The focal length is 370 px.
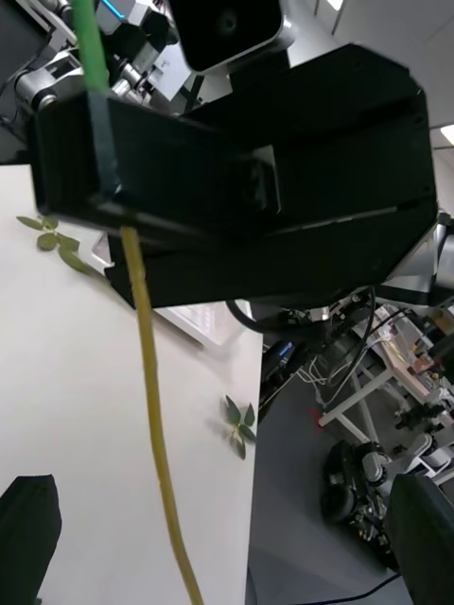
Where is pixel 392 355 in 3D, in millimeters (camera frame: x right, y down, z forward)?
(1253, 399, 2770)

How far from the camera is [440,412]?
201.1 cm

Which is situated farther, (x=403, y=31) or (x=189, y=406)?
(x=403, y=31)

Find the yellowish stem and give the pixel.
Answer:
(155, 425)

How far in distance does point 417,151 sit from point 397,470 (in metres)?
2.503

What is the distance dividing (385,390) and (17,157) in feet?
15.654

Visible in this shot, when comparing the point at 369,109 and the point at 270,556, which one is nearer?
the point at 369,109

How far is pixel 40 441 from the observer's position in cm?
40.9

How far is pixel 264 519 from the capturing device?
171.6cm

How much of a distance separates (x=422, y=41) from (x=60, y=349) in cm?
500.4

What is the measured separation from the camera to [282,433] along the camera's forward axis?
236.4 centimetres

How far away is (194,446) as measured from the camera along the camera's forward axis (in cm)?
57.9

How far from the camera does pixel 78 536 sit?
1.208 ft

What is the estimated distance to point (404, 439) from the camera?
4.026 m

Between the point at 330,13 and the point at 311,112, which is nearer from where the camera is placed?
the point at 311,112

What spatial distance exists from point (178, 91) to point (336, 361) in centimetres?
307.8

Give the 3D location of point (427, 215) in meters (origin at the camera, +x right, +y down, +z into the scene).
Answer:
(0.053, -0.023, 0.096)

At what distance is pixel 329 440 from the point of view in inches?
109.07
